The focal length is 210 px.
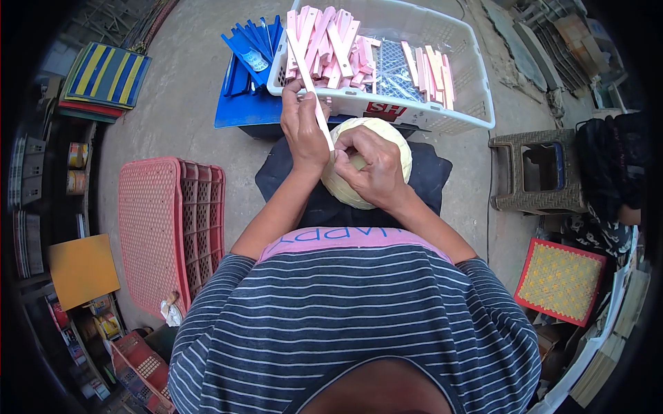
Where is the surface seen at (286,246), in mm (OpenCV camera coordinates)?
(-51, 37, 223)

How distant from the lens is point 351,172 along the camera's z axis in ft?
0.802

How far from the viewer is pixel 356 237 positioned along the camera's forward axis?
8.94 inches

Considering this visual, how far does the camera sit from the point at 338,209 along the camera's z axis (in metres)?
0.411

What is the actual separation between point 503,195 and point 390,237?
0.873 m

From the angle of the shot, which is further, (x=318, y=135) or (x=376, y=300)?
(x=318, y=135)

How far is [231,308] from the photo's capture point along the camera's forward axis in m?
0.158

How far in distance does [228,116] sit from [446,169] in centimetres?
59.0

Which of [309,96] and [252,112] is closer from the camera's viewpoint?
[309,96]

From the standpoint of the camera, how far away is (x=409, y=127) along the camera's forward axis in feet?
1.658

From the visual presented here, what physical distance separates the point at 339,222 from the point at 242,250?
17.6 centimetres

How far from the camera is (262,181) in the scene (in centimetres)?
44.7

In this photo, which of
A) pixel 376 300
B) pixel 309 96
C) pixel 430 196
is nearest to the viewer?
pixel 376 300

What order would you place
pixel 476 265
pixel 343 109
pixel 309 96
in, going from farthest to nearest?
1. pixel 343 109
2. pixel 476 265
3. pixel 309 96

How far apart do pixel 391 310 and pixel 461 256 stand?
18.4 cm

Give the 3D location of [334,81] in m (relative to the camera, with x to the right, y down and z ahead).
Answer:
(0.001, -0.258, 0.362)

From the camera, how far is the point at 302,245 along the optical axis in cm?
22.1

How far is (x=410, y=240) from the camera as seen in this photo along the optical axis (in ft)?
0.700

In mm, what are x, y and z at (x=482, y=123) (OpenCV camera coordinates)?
(318, -190, 343)

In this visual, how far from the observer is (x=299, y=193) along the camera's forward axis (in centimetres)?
26.7

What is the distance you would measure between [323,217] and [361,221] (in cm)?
7.2

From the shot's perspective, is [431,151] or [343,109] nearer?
[431,151]

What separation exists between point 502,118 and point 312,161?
116.5cm
